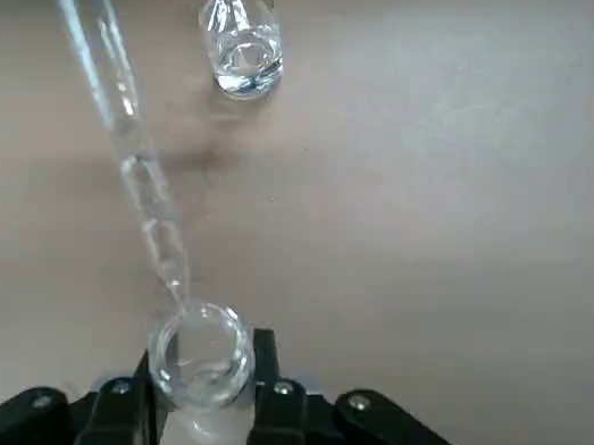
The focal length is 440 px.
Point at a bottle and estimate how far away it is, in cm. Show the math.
Pixel: (239, 21)
Edges: (200, 26), (272, 8)
Apparent size = sqrt((272 - 200)**2 + (26 - 8)**2) = 74 px
Real size ~ 5.3 cm
Depth = focal length * real size / apparent size = 440 * 5.3 / 74 = 31.5 cm
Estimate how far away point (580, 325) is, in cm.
23.9
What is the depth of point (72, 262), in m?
0.316
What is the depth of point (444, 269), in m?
0.266
